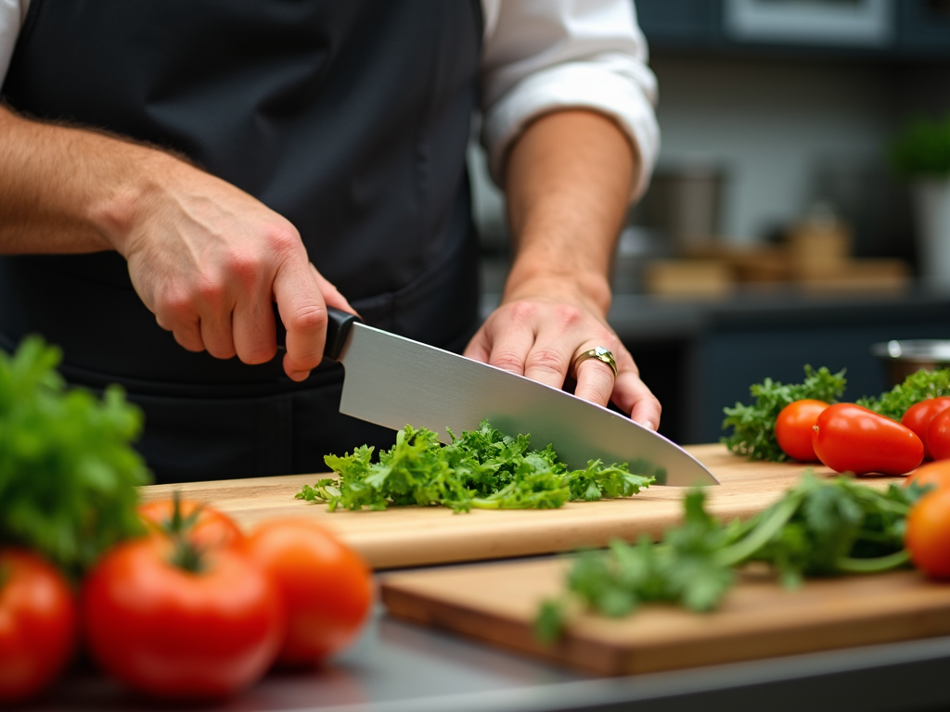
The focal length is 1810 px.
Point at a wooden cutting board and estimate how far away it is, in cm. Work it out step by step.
Location: (495, 529)
Opposite edges: (142, 496), (882, 478)
Apparent size = √((882 - 142)² + (496 - 478)²) = 740 px
Physical size ≈ 36.3 cm
Depth = focal length · physical size / apparent size = 1810 · 36.3 / 740 = 88.8 cm
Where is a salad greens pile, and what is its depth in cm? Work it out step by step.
Location: (721, 549)
Opposite edges: (542, 605), (920, 495)
Apparent size = √((920 - 542)² + (605 - 495)²) = 394 px
Physical size ≈ 16.2 cm
Depth = focal length · physical size / apparent size = 1810 · 16.2 / 394 = 74.4 cm
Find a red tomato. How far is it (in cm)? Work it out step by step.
Location: (182, 621)
Opposite edges: (83, 602), (282, 638)
Apparent size = √((282 - 83)² + (638 - 602)²) = 202 px
Physical size ≈ 7.2 cm
Depth = focal length · physical size / apparent size = 1810 · 7.2 / 202 = 64.5 cm
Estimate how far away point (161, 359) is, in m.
1.149
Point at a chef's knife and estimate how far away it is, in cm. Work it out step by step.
Location: (495, 399)
Opposite edges: (324, 350), (714, 478)
Apparent size = √((714 - 324)² + (478 - 350)²) = 410 px
Physical size ≈ 23.0 cm
Depth = focal length · physical size / apparent size = 1810 · 23.0 / 410 = 101.5 cm
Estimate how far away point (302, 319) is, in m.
0.973
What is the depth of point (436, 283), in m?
1.263
